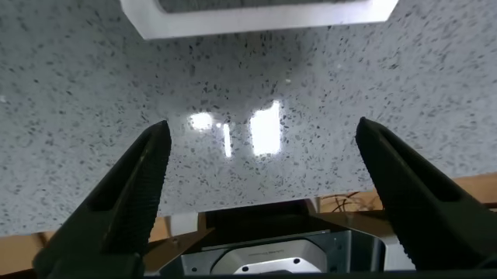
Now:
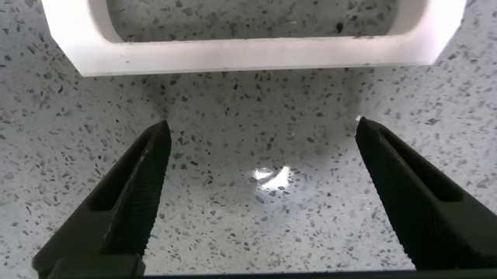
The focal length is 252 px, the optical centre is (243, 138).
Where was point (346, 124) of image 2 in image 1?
[330, 71]
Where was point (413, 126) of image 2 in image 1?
[380, 71]
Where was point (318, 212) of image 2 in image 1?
[310, 141]
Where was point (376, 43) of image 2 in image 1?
[349, 6]
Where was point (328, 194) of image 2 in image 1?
[318, 127]
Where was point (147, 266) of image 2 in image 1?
[183, 191]
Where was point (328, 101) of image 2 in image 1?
[315, 53]
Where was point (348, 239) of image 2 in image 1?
[333, 161]
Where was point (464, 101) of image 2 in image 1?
[417, 50]
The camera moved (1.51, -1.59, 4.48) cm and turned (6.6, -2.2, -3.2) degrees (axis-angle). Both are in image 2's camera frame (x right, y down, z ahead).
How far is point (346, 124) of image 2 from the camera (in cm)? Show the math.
Match in image 1: (330, 71)
Lens distortion: small
With the camera's turn undone = (330, 71) rotated by (-6.6, 2.2, 3.2) degrees = (342, 106)
Shift in y = 106 − 124 = -18 px
Pixels from centre = 106 − 138 = -32 px
Depth = (focal length × move down − pixels from centre × move ahead) ÷ shift = (252 × (-1.59) − (-32) × 4.48) ÷ (-18) = (-400.68 − (-143.36)) ÷ (-18) = -257.32 ÷ (-18) = 14.3 cm
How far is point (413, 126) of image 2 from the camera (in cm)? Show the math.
Match in image 1: (380, 71)
Lens distortion: small
With the camera's turn undone = (380, 71) rotated by (-6.6, 2.2, 3.2) degrees = (392, 108)
Shift in x = 392 − 413 = -21 px
Pixels from centre = 392 − 243 = 149 px
Depth = (focal length × move right − pixels from centre × move ahead) ÷ shift = (252 × 1.51 − 149 × 4.48) ÷ (-21) = (380.52 − 667.52) ÷ (-21) = -287 ÷ (-21) = 13.7 cm
